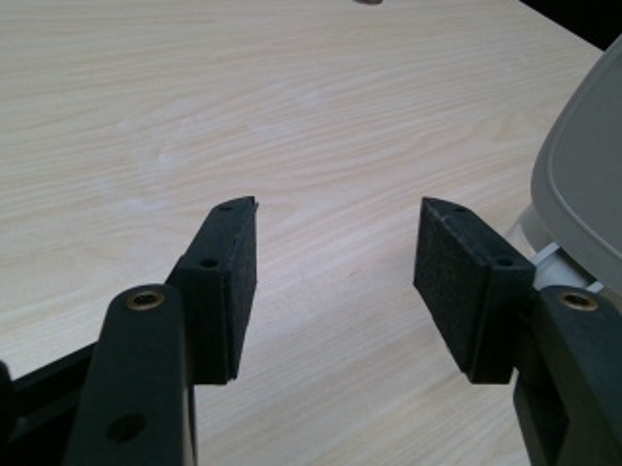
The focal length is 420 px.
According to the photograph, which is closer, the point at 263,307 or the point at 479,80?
the point at 263,307

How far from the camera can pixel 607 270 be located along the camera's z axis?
0.461ft

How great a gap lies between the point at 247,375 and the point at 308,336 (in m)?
0.036

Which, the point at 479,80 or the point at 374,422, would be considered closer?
the point at 374,422

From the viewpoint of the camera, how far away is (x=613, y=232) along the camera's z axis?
0.135 m

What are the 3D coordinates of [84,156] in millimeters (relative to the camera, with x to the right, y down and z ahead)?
(-146, -49, 270)

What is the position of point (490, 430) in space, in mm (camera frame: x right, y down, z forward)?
(87, 95, 202)

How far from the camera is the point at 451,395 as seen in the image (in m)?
0.210

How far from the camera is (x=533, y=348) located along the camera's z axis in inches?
2.95

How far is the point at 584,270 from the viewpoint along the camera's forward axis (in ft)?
0.494

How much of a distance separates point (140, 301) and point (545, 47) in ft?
1.904

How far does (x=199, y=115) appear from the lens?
1.031 feet

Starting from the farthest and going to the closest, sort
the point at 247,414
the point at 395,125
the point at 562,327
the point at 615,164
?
the point at 395,125 > the point at 247,414 > the point at 615,164 > the point at 562,327

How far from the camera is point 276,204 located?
271 mm

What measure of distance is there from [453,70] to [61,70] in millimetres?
356

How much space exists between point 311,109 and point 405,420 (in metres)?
0.242

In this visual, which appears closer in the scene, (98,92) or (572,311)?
(572,311)

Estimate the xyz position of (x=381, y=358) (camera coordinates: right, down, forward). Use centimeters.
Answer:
(3.6, 6.4, 21.6)

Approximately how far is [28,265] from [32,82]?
16.8 cm

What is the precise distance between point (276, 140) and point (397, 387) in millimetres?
190

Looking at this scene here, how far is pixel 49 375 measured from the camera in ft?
0.223

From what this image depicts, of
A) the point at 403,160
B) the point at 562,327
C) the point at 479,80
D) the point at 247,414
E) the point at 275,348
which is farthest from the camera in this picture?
the point at 479,80

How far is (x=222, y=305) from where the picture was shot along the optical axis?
0.082 meters
